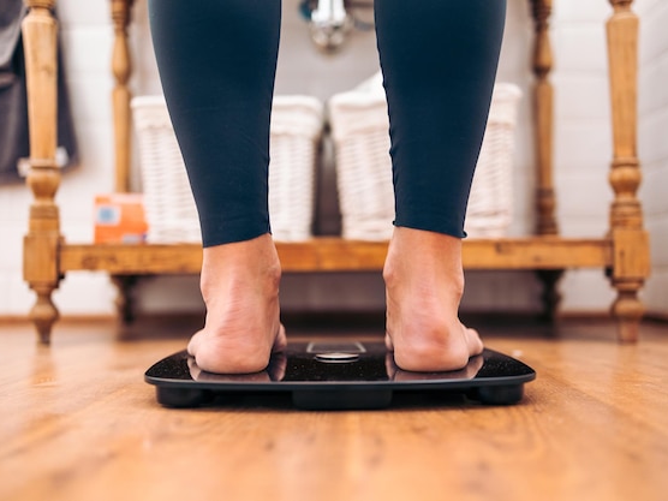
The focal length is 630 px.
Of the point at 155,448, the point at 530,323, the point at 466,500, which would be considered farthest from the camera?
the point at 530,323

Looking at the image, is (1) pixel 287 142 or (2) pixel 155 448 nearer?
(2) pixel 155 448

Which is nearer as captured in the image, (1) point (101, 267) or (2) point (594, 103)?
(1) point (101, 267)

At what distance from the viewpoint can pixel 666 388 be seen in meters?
0.70

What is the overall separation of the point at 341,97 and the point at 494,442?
85cm

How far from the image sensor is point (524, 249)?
1.14 metres

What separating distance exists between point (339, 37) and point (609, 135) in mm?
735

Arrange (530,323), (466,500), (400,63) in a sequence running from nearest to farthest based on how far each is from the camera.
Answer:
(466,500) → (400,63) → (530,323)

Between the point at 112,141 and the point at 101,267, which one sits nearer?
the point at 101,267

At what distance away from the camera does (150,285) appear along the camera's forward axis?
1651 mm

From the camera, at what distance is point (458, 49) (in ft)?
1.90

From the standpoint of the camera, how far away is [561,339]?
122cm

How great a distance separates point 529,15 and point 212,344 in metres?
1.33

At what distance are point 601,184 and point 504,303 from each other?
392 mm

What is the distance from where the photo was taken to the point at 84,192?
1.63 meters

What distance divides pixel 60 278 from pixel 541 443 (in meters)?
0.98

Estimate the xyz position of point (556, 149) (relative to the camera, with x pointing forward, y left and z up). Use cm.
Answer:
(161, -57, 26)

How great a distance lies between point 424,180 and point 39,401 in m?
0.46

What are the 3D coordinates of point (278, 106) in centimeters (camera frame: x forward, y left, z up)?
(121, 11, 28)

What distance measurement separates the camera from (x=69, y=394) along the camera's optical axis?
704 millimetres

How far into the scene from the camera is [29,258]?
116 cm

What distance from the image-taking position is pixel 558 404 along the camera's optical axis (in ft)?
2.04

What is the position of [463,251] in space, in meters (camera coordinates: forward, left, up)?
(1.13, -0.23, 0.00)
